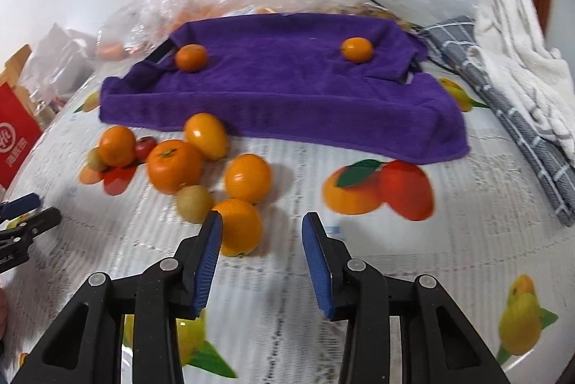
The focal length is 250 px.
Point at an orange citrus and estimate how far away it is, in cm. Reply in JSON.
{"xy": [242, 222], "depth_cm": 12.9}
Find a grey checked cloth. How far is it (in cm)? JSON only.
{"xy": [447, 40], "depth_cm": 22.7}
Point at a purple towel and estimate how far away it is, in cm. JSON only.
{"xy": [277, 76], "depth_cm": 25.4}
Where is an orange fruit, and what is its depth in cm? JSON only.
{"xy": [173, 164], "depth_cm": 15.9}
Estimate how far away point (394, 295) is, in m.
0.063
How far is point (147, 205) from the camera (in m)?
0.177
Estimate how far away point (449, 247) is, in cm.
11.7
